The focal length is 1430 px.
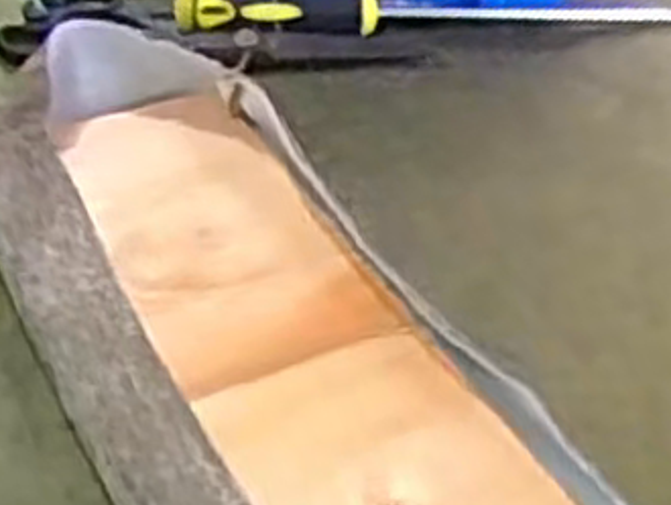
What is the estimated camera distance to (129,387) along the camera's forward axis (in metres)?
0.500

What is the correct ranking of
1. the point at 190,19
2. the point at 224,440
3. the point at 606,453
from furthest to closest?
the point at 190,19 > the point at 606,453 > the point at 224,440

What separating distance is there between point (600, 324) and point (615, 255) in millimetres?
50

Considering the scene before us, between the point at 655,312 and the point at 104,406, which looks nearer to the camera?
the point at 104,406

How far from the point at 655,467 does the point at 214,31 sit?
329 mm

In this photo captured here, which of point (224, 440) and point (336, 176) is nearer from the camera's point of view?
point (224, 440)

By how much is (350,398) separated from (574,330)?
0.134 meters

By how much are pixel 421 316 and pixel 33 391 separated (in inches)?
5.92

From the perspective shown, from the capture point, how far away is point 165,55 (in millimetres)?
622

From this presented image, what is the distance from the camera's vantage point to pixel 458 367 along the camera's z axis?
521 mm

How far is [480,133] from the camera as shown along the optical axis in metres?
0.712

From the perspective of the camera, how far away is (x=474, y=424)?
504mm

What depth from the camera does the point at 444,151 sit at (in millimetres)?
697

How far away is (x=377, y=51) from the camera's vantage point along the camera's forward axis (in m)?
0.750

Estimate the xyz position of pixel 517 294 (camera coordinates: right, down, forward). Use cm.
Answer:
(7.9, 1.8, 62.0)

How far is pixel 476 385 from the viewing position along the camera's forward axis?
0.517 metres

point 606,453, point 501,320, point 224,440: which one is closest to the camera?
point 224,440

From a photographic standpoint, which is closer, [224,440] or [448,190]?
[224,440]

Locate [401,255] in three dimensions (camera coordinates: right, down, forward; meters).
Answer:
(0.029, 0.001, 0.631)

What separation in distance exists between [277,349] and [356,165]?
16.6cm

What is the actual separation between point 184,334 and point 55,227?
0.262 ft

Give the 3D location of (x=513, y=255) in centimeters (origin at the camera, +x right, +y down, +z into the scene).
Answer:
(8.0, 0.1, 64.2)

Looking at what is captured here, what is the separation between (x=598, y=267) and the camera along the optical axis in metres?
0.639
